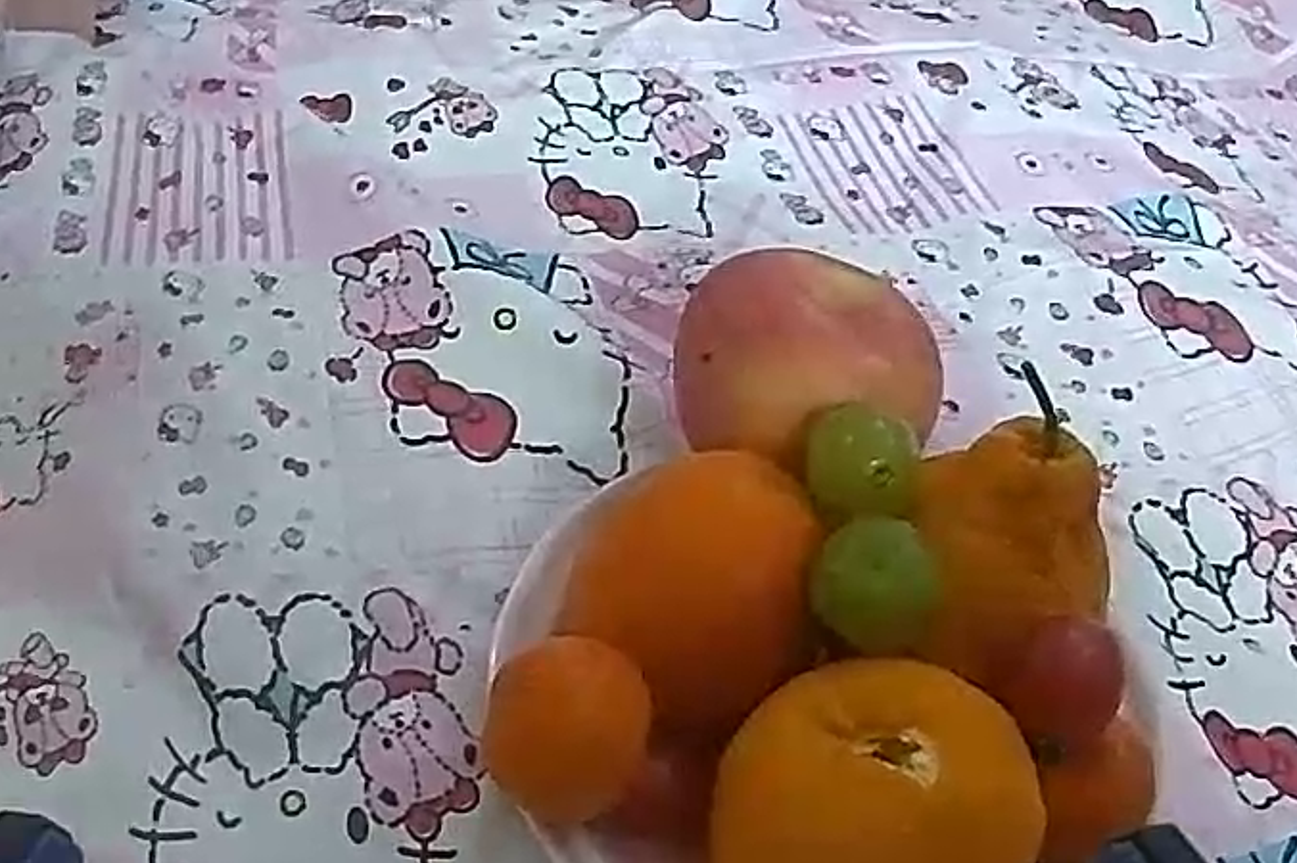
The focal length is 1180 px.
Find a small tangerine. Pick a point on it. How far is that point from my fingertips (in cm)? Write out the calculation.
Where the fingertips would meet: at (581, 797), depth ≈ 13.1 cm
Small tangerine: at (568, 729), depth ≈ 27.0 cm
Forward = object depth − fingertip depth = 27.0 − 13.1 = 13.9 cm
Right of the fingertips ≈ -0.3 cm
Down from the fingertips ≈ 2.1 cm
Straight-line distance = √(forward² + right² + down²) = √(13.9² + (-0.3)² + 2.1²) = 14.1 cm
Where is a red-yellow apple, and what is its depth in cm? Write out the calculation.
Position in the image: (808, 359)
Opposite edges: (674, 333), (943, 396)
Span in pixels = √((943 − 674)² + (396 − 333)²) = 276 px
Actual span ≈ 8.1 cm
Distance = focal length × actual span / span in pixels = 1180 × 8.1 / 276 = 34.6 cm
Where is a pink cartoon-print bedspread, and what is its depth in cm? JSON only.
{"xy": [1249, 183], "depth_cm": 58.0}
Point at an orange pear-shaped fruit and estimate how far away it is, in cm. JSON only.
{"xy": [1019, 541], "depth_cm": 29.5}
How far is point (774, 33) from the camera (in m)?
0.64
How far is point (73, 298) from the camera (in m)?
0.43
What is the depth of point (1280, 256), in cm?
51.9
